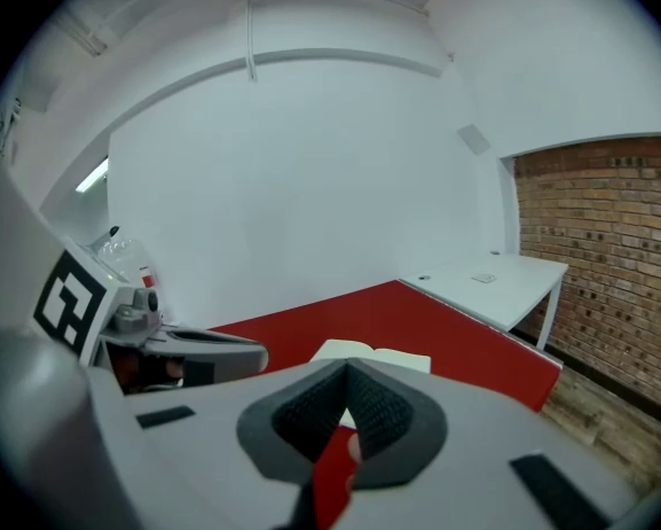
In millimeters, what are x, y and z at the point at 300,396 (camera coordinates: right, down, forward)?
(-13, 54, 61)

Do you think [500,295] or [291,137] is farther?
[291,137]

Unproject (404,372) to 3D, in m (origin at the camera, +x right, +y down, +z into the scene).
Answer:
(0.037, 0.054, 0.074)

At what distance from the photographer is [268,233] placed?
790 mm

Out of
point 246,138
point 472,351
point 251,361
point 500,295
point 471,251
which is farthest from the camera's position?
point 471,251

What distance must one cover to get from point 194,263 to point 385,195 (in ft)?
3.37

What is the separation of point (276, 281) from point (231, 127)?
811 mm

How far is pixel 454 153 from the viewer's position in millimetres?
876

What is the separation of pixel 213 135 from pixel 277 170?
0.40 metres

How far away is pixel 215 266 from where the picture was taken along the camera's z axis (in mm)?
768

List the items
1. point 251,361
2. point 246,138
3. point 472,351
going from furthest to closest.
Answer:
point 246,138 > point 472,351 > point 251,361

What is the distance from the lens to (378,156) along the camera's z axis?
2.668ft

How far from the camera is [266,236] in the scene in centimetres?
79.1

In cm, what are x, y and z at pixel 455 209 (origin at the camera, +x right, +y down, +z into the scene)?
(79.2, -36.6, 92.9)

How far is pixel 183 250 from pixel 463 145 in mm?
1820

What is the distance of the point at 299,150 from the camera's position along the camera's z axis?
0.75 meters

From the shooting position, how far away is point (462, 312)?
483 mm

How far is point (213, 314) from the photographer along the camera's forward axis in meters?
0.79

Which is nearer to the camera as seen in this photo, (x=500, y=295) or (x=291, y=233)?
(x=500, y=295)

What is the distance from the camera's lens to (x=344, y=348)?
47.2 cm

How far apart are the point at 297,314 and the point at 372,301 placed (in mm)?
353

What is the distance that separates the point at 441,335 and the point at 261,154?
3.360 ft
